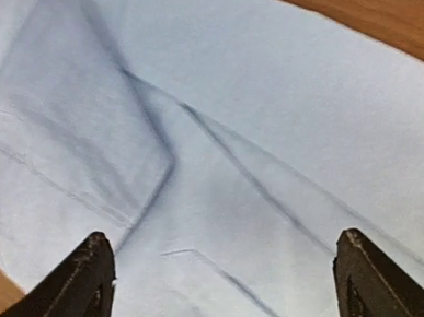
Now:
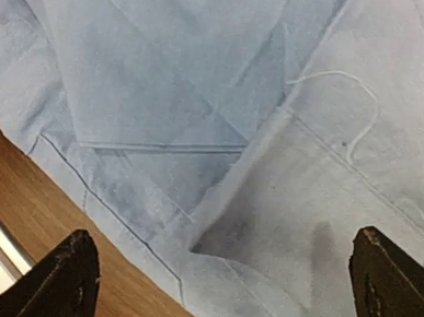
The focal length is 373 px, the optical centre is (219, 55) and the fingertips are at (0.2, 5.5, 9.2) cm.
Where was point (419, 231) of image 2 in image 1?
[107, 215]
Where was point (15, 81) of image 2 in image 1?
out of view
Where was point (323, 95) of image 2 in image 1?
out of view
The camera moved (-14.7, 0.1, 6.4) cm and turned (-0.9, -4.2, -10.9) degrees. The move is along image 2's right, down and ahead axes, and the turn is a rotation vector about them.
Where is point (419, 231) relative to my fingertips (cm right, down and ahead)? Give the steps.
Match in image 1: (107, 215)
Lens distortion: too large to triangulate
Depth ≈ 13.5 cm
Right of the camera ≈ 8.8 cm
Down from the camera ≈ 7.8 cm
Offset = (right, down, depth) - fingertips = (8.8, 7.8, 13.5) - (0.2, 5.5, 9.2) = (8.6, 2.3, 4.3) cm
Is that point where the fingertips would close? no
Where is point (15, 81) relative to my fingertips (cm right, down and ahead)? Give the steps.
Match in image 1: out of view, so can't triangulate
Depth ≈ 20.8 cm
Right of the camera ≈ -12.7 cm
Down from the camera ≈ 1.6 cm
Offset = (right, down, depth) - fingertips = (-12.7, 1.6, 20.8) - (0.2, 5.5, 9.2) = (-12.9, -3.9, 11.6) cm
Is that point where the fingertips would close? no
